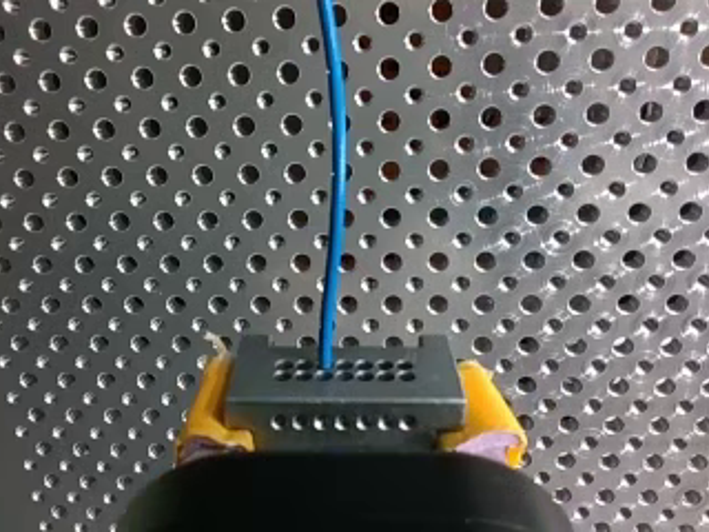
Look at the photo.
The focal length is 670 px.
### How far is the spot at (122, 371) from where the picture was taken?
Its depth is about 12.6in.

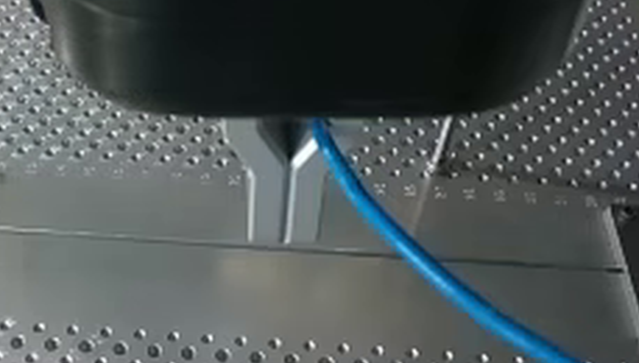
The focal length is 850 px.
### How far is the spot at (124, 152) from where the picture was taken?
Its depth is about 22.9in.

